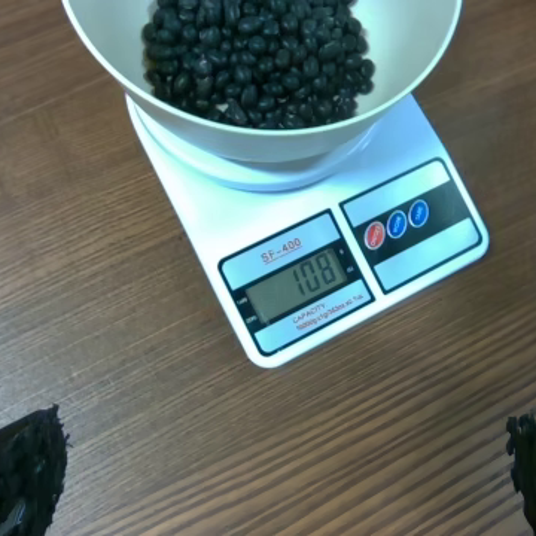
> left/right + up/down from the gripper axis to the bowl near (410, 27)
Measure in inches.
2.1 in right; 2.9 in up.
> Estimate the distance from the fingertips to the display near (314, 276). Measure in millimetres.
162 mm.
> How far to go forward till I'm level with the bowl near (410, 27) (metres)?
0.193 m.
